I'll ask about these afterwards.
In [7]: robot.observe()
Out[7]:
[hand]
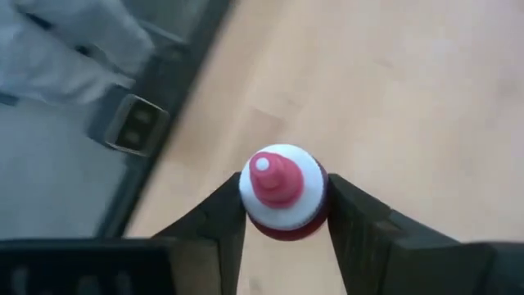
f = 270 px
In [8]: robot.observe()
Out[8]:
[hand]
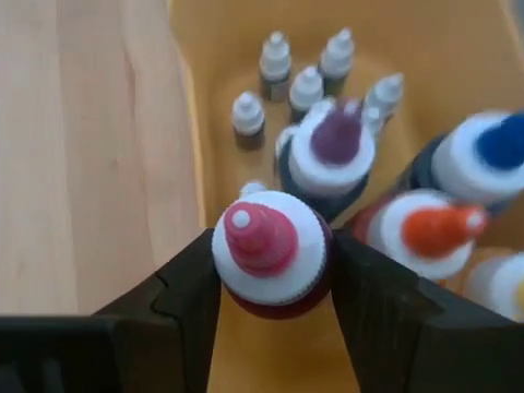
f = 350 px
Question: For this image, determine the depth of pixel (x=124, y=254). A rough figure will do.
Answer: Roughly 205 mm.

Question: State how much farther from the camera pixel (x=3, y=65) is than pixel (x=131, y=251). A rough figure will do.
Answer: Roughly 34 mm.

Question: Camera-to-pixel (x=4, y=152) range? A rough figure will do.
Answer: Roughly 223 mm.

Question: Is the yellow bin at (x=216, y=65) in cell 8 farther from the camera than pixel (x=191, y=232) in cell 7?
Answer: Yes.

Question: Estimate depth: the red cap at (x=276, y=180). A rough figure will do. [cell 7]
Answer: Roughly 73 mm.

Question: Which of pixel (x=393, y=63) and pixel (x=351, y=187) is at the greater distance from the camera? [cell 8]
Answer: Pixel (x=393, y=63).

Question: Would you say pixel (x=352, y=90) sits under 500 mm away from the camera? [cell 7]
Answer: Yes.

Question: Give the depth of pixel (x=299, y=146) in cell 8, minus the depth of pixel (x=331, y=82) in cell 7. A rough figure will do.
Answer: -98 mm.

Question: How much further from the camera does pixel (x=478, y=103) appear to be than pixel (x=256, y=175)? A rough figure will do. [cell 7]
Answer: Roughly 111 mm.

